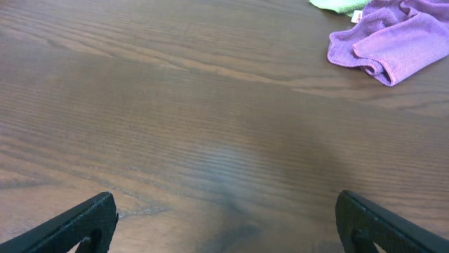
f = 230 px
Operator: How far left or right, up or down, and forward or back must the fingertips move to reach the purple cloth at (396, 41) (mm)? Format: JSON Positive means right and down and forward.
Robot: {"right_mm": 267, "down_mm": -44, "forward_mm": 300}
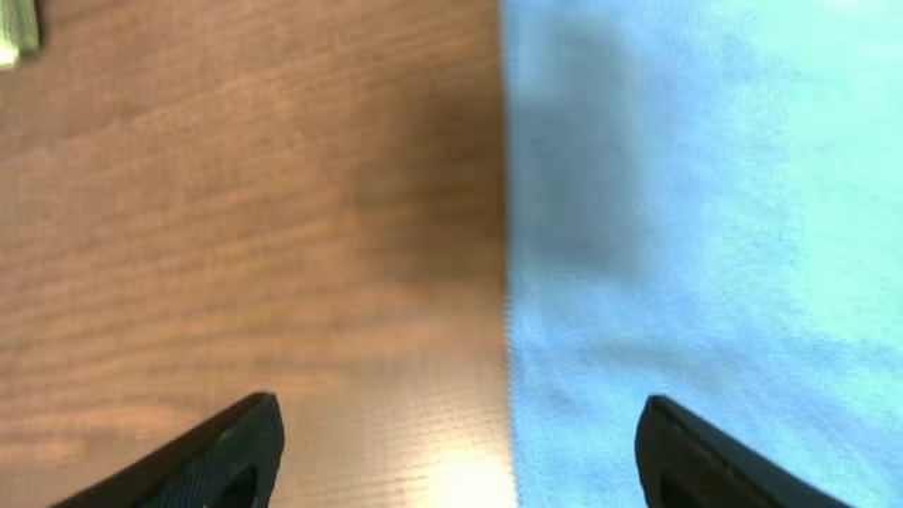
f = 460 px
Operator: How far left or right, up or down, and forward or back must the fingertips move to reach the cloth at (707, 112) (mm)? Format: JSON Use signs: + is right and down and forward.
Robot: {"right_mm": 94, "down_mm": -46, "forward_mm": 104}
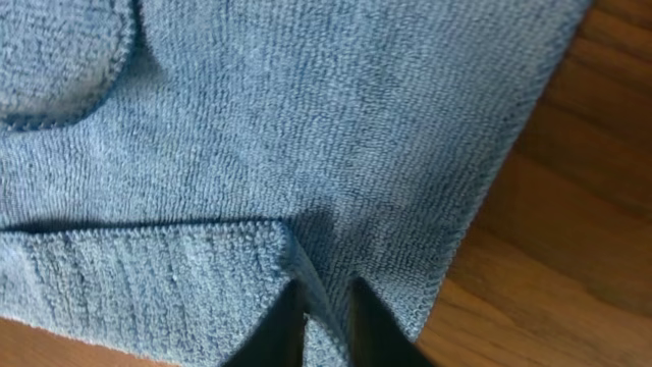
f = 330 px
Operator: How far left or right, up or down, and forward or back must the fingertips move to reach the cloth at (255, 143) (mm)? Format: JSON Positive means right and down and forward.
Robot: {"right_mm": -21, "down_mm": -40, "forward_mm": 26}
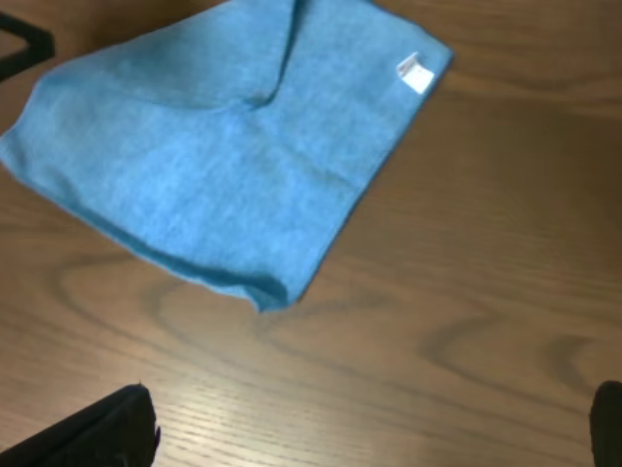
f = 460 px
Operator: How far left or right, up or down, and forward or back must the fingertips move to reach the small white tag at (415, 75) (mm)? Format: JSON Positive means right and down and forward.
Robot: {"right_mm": 40, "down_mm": -47, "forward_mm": 339}
